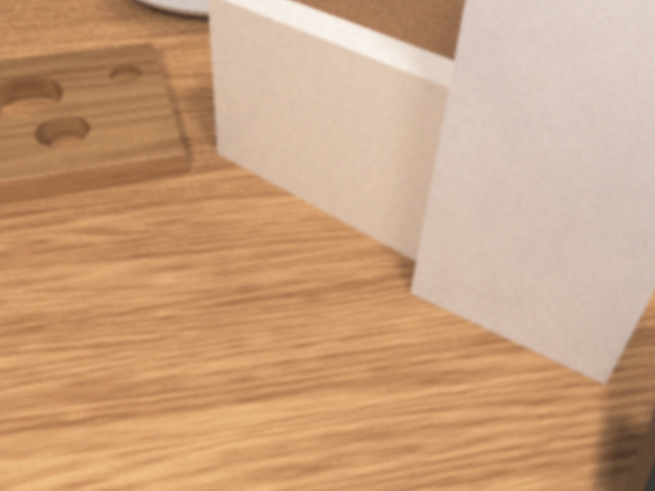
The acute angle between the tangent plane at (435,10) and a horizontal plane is 37 degrees.
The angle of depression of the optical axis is 43 degrees.
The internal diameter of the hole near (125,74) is 23 mm.
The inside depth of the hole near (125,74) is 6 mm.
